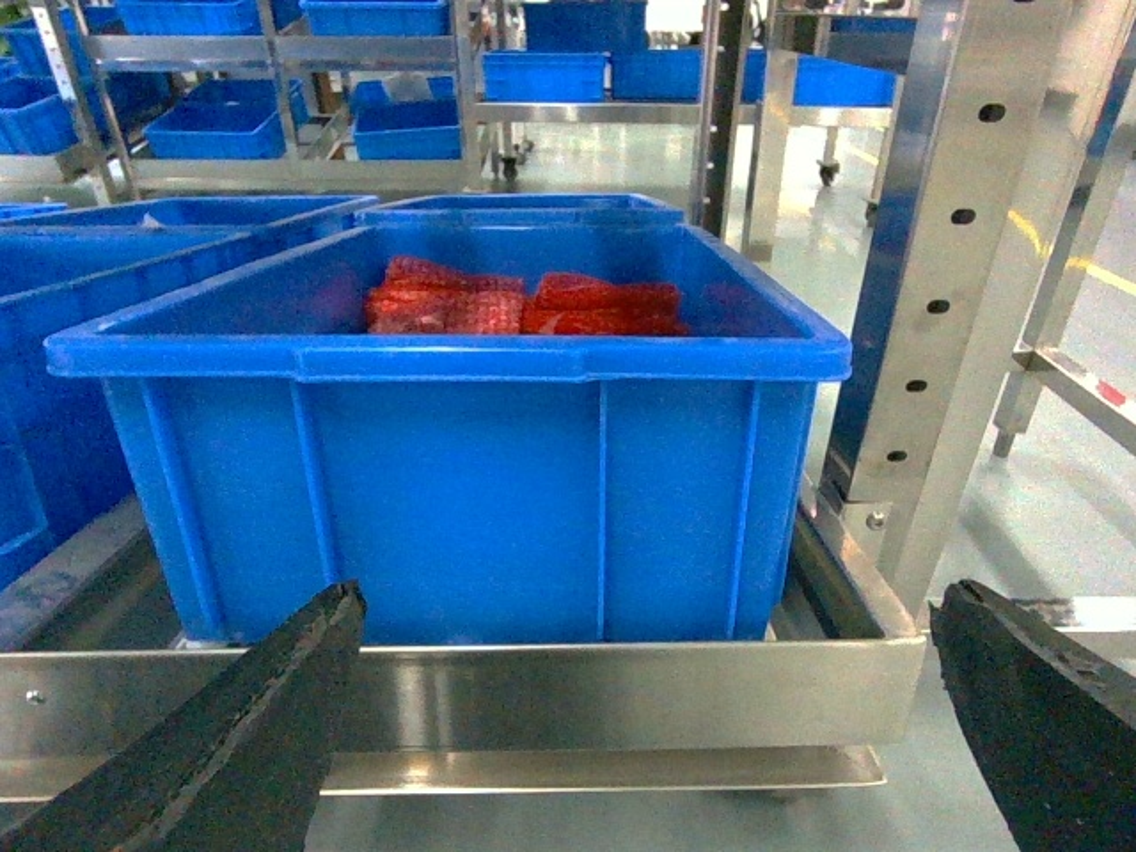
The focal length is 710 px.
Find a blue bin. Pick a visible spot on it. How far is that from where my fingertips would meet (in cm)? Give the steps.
Where the fingertips would meet: pixel (643, 602), depth ≈ 10.1 cm
Blue bin: pixel (515, 489), depth ≈ 33.2 cm
Forward = object depth − fingertip depth = 33.2 − 10.1 = 23.1 cm
Right of the fingertips ≈ -3.9 cm
Down from the fingertips ≈ -0.1 cm
Straight-line distance = √(forward² + right² + down²) = √(23.1² + (-3.9)² + (-0.1)²) = 23.4 cm
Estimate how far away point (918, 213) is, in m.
0.371
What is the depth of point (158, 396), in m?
0.315
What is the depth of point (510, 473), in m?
0.328
